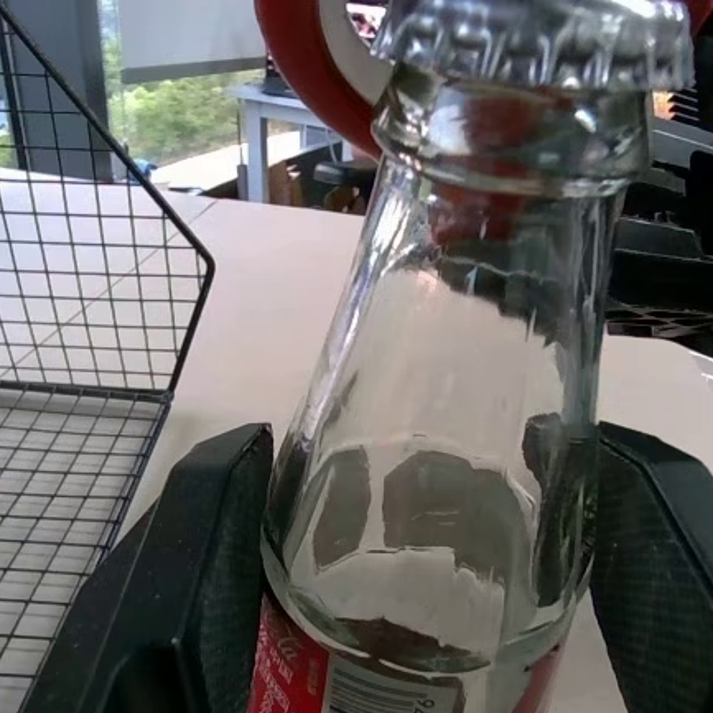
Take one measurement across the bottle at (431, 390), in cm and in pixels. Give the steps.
True span: about 3.7 cm
Edges: (316, 367), (592, 422)
Apparent span = sqrt((592 - 316)^2 + (422 - 367)^2) = 281 px
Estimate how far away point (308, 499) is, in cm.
8.7
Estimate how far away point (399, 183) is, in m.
0.076
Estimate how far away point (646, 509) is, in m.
0.073
